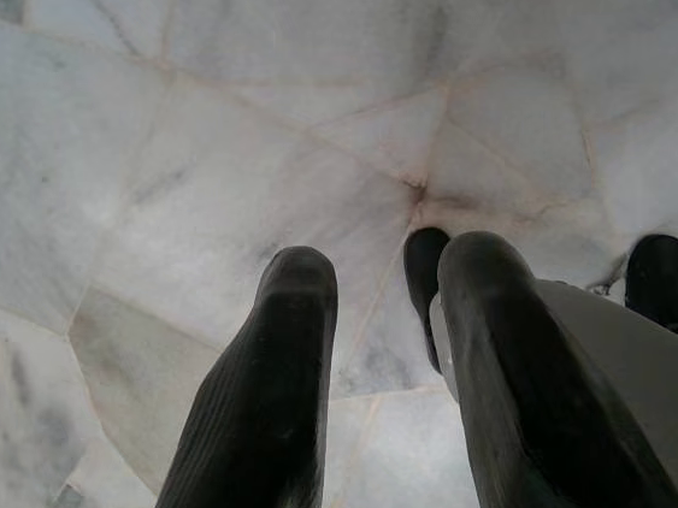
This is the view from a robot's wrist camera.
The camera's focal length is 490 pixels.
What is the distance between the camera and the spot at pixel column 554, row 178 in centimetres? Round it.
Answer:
61 centimeters
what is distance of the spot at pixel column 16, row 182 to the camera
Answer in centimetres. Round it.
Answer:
70 centimeters
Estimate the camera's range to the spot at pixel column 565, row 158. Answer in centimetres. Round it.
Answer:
61 centimeters
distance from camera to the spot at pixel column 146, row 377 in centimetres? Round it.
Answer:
71 centimeters
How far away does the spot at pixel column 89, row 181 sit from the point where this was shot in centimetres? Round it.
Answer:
68 centimeters
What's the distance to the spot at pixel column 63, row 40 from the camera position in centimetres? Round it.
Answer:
66 centimeters
